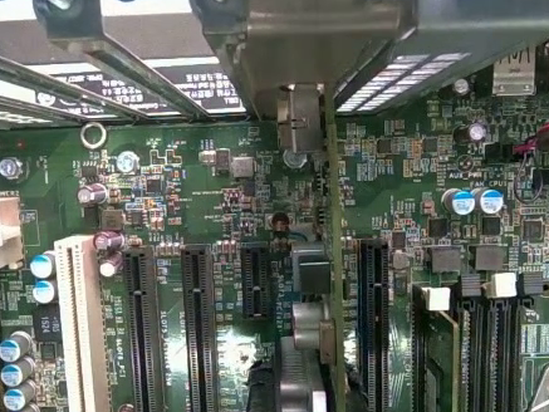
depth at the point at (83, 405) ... 7in.
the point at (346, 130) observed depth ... 7in.
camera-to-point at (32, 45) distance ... 7in.
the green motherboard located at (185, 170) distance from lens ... 7in.
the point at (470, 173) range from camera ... 7in.
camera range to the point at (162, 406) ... 7in.
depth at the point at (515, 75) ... 6in.
